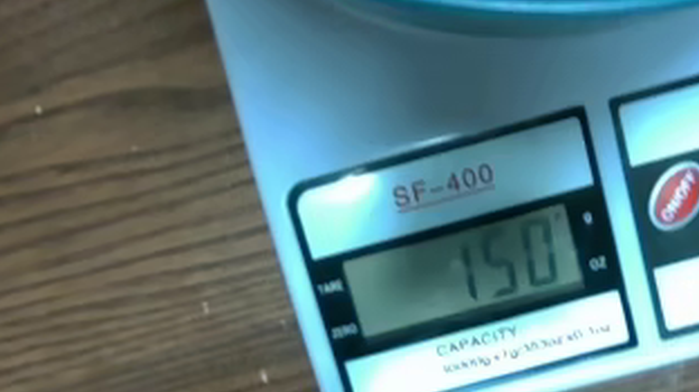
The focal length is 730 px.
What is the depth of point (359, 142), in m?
0.16
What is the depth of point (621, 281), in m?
0.17
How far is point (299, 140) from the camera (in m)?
0.16
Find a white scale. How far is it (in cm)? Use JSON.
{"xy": [583, 207], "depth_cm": 16.3}
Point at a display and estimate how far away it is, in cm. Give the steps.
Location: (498, 263)
Edges: (355, 302), (574, 244)
Span in pixels = sqrt((574 - 355)^2 + (302 - 244)^2) = 227 px
True span ≈ 5.1 cm
Distance from the camera = focal length * true span / span in pixels = 730 * 5.1 / 227 = 16.4 cm
